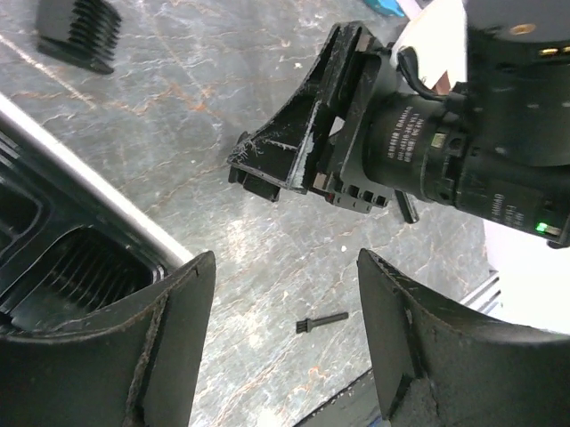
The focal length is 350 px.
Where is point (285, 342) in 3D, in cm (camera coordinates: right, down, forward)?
(-0.4, 12.0, 32.8)

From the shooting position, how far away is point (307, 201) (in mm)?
360

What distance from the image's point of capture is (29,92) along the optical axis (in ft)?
0.67

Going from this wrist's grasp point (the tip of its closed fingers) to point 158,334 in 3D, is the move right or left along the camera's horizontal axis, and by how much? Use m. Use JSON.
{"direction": "left", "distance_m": 0.031}

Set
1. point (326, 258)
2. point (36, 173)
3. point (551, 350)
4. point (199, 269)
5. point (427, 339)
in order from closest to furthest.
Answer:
1. point (551, 350)
2. point (427, 339)
3. point (199, 269)
4. point (36, 173)
5. point (326, 258)

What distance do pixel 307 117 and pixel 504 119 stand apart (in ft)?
0.39

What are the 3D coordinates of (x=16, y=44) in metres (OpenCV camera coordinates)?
(-0.159, -0.099, 0.201)

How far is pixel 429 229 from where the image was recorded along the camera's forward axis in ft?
1.79

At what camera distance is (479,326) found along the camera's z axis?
7.0 cm

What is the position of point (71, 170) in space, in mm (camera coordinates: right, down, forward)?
(-104, -21, 165)

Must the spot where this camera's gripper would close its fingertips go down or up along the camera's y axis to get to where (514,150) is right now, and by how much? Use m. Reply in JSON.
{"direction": "up", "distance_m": 0.043}

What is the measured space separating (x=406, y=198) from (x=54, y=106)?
404 millimetres

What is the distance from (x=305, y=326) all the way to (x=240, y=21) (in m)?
0.29

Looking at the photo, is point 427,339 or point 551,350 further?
point 427,339

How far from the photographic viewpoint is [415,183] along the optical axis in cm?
18.9

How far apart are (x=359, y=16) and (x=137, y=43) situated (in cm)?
31.1

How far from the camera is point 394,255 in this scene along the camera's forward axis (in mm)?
471

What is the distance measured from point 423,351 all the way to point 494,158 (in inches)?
4.57

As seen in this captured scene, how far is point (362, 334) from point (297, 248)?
0.15m

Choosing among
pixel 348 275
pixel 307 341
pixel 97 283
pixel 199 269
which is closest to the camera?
pixel 199 269

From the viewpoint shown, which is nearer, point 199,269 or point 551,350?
point 551,350

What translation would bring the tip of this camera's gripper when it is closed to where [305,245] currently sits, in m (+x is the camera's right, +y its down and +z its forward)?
(0.018, 0.013, 0.206)

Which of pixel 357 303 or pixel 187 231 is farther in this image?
pixel 357 303

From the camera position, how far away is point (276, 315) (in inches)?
12.74

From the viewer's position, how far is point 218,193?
0.946 feet

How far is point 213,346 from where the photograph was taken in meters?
0.28

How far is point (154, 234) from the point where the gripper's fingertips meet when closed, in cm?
8.3
